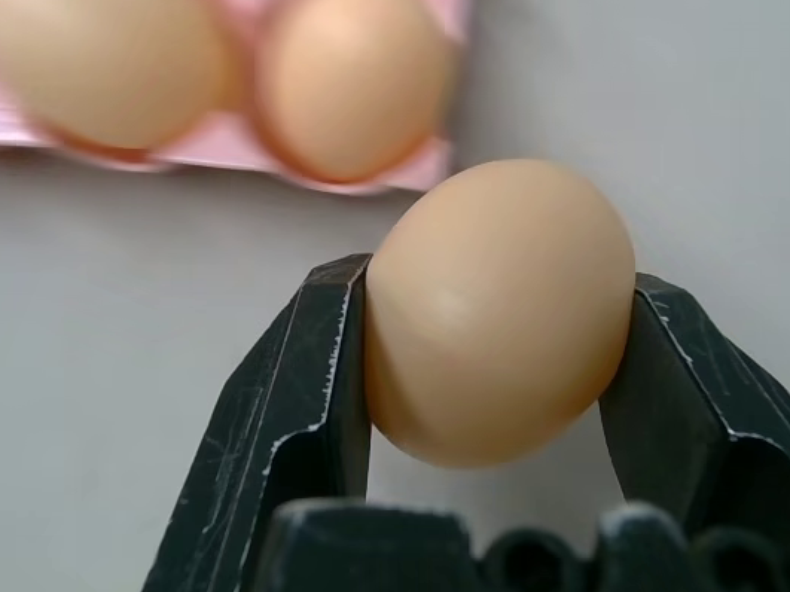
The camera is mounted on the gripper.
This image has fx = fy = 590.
(1) check: width of the egg < 2.7 inches?
Solution: Yes.
